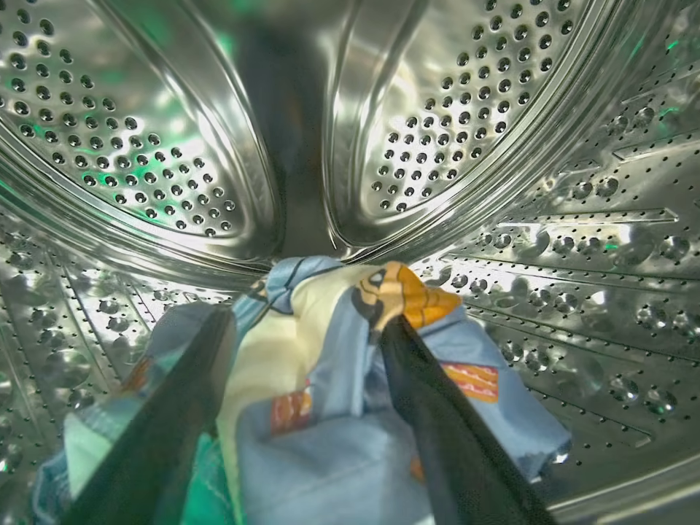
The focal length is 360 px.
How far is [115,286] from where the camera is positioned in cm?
27.4

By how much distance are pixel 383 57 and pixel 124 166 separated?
22.9cm

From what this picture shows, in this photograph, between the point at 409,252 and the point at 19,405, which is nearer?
the point at 19,405

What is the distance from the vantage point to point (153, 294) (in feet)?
0.95

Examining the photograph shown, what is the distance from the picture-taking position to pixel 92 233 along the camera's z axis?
28.5 cm

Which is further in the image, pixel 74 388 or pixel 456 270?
pixel 456 270

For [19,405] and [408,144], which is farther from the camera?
[408,144]

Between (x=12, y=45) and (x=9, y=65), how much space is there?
15 mm

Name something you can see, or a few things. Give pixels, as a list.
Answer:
- clothes (324,444)

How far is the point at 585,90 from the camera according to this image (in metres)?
0.28

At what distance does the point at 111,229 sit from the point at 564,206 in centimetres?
37.7

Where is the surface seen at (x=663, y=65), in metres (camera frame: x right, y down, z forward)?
(0.210, -0.132, 0.242)

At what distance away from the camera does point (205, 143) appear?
11.29 inches

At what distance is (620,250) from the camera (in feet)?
0.80

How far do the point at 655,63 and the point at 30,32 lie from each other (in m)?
0.43

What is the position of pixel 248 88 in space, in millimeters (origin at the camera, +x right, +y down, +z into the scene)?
(-77, -132, 260)

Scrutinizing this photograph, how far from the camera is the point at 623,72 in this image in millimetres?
265

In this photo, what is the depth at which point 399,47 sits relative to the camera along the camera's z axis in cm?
26.4
